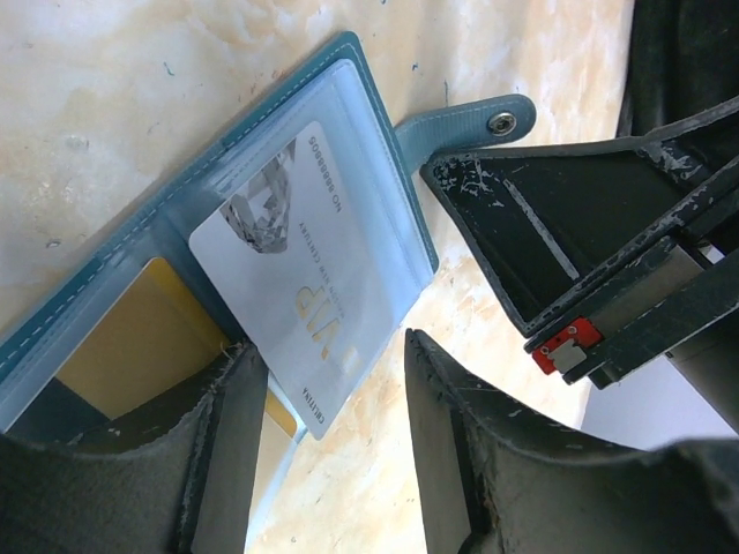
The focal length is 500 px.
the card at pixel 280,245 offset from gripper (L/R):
Left 0.6 in.
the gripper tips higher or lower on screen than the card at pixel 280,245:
Lower.
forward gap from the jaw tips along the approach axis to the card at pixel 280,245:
0.5 in.
